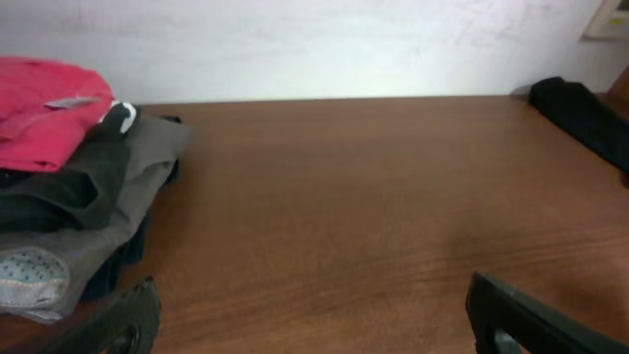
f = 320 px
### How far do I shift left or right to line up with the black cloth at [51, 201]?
Just about 19.0 centimeters left.

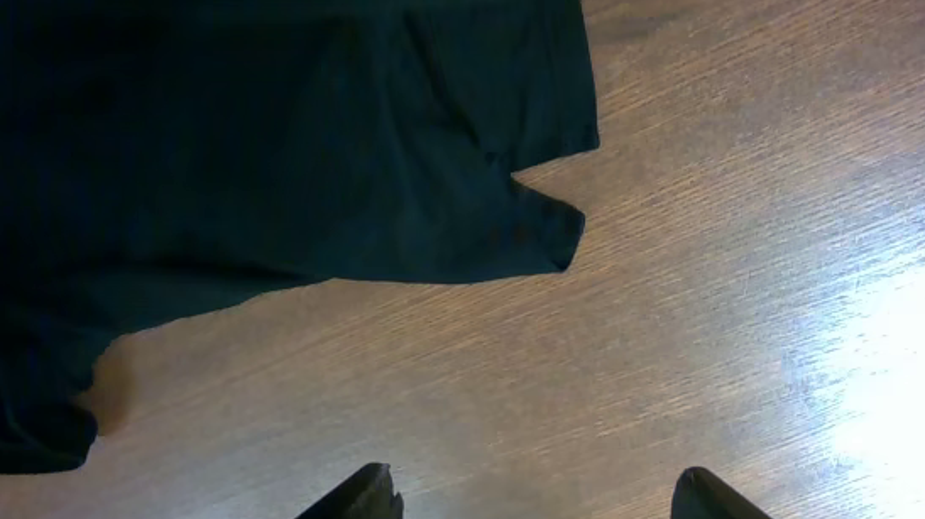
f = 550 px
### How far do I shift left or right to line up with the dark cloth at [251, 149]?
Just about 15.0 centimeters left.

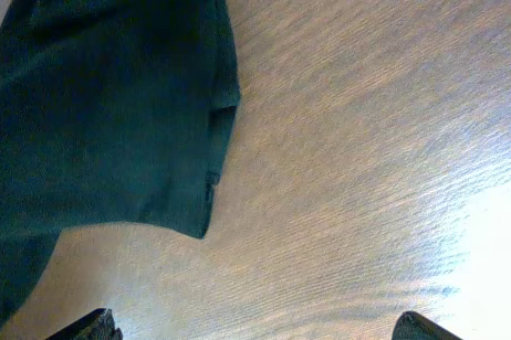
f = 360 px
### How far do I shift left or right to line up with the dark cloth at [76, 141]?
Just about 12.4 centimeters left.

